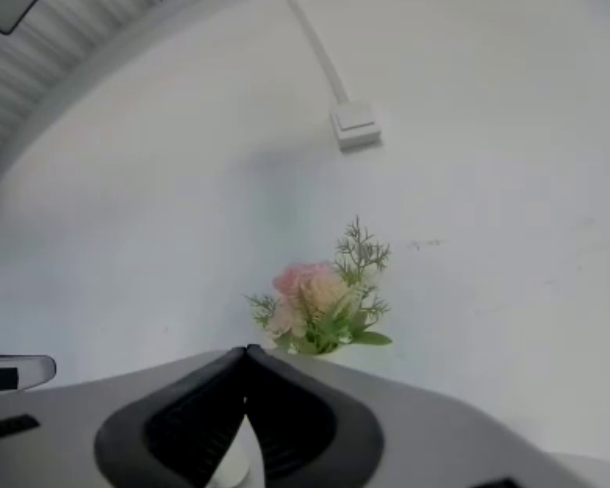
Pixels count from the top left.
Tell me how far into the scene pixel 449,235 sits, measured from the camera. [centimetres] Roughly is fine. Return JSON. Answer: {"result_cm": 43}
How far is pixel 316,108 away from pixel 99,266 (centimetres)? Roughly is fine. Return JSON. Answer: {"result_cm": 75}
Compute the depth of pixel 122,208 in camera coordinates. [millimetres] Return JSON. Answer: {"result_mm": 547}
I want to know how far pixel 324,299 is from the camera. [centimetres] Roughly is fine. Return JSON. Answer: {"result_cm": 22}
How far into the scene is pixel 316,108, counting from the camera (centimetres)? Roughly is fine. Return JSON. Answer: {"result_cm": 50}
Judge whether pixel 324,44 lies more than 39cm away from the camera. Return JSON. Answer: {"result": true}
